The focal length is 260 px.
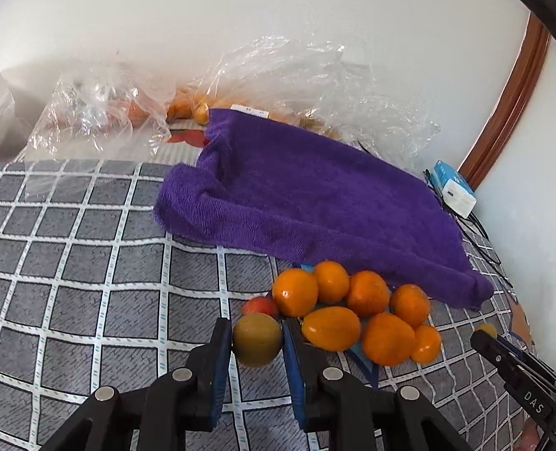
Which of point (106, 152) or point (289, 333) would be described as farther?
point (106, 152)

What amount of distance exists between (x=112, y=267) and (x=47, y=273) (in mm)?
54

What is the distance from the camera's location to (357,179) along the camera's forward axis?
361 mm

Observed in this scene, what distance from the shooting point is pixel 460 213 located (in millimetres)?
471

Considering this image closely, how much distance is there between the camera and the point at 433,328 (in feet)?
0.59

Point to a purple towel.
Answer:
(315, 195)

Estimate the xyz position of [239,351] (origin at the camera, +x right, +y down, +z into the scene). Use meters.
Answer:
(-0.016, 0.055, 0.102)

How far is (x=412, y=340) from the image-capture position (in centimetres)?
15.9

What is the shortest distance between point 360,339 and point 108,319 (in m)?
0.18

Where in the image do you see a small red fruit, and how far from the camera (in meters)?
[260, 305], 0.152 meters

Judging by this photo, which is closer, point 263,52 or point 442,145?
point 263,52

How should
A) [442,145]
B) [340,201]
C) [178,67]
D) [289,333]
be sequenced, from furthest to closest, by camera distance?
[442,145] > [178,67] > [340,201] > [289,333]

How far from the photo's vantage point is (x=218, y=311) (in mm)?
160

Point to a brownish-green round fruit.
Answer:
(258, 338)

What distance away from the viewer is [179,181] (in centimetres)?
17.8

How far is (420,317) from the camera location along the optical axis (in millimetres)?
190

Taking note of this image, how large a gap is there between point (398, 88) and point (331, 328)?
1.671 feet

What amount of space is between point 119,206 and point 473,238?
23.36 inches

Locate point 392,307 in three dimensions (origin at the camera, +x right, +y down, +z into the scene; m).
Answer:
(0.103, 0.069, 0.204)

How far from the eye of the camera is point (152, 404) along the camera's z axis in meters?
0.05
